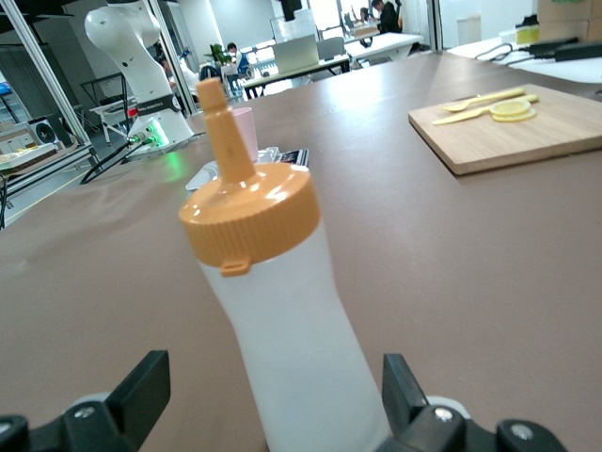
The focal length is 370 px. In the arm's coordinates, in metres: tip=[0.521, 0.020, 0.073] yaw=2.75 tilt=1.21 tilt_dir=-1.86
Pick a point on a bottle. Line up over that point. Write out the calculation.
Bottle: at (254, 225)
Spot straight below the gripper: (279, 360)
Gap right in the picture ~ 0.015 m, ignoring height (the point only appears left of the landing spot because of the viewpoint)
Gap up in the picture ~ -0.012 m, ignoring height (the point only appears above the landing spot because of the viewpoint)
Picture right, in the arm's axes = (cos(yaw), sin(yaw)) = (cos(2.75), sin(2.75)) = (-0.924, 0.382)
Picture up, in the arm's axes = (-sin(yaw), cos(yaw)) = (-0.382, -0.924)
Move = gap right * picture right + gap up * picture up = 0.015 * (-0.924, 0.382) + (-0.012) * (-0.382, -0.924) = (-0.009, 0.017) m
Goal = tip + move = (0.521, 0.020) + (-0.009, 0.017) = (0.512, 0.037) m
Distance to move = sqrt((-0.009)**2 + 0.017**2) = 0.019 m
Already lined up (within 0.02 m)? 0.019 < 0.02, so yes
